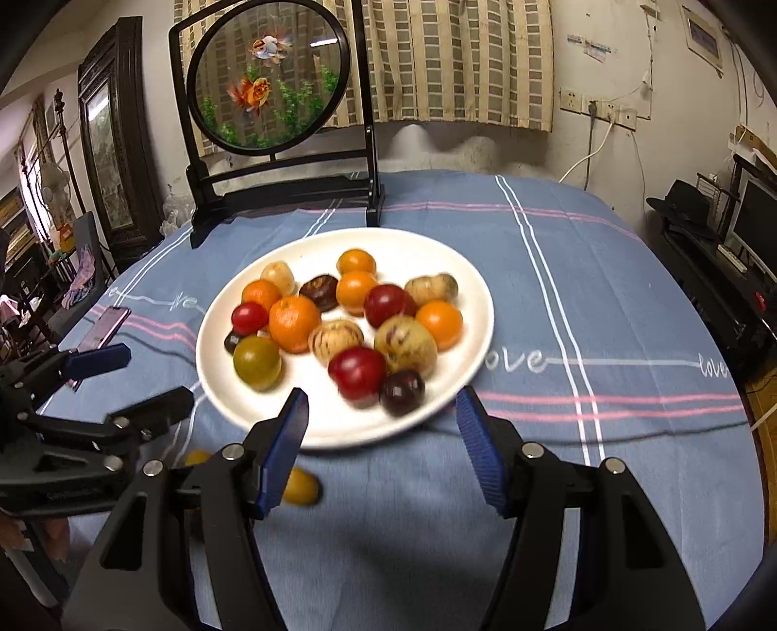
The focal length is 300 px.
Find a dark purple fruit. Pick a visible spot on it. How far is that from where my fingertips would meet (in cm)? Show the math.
Where the fingertips would meet: pixel (387, 399), depth ~ 12.9 cm
Dark purple fruit: pixel (403, 389), depth ~ 17.0 cm
Forward = object depth - fingertip depth = 17.0 - 12.9 = 4.1 cm
Right of the fingertips ~ 1.0 cm
Down from the fingertips ~ 0.5 cm
Straight-line distance = sqrt(forward**2 + right**2 + down**2) = sqrt(4.1**2 + 1.0**2 + 0.5**2) = 4.2 cm
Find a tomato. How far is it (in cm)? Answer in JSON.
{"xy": [249, 316], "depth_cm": 21.4}
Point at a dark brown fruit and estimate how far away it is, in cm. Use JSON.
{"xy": [322, 288], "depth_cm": 26.7}
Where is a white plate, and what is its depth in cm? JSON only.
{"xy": [403, 255], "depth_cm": 31.2}
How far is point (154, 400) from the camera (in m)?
0.104
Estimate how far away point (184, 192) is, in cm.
120.3
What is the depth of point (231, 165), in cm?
108.9
